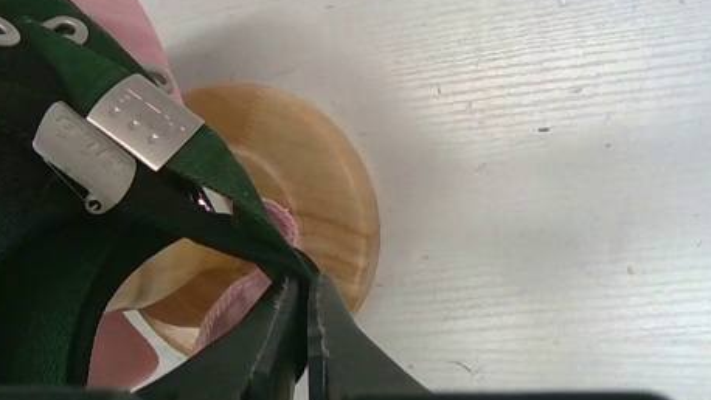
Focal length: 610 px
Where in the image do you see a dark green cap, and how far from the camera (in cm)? [228, 194], 14.7 centimetres
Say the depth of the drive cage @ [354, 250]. No drive cage visible.
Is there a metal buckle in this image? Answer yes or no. Yes.
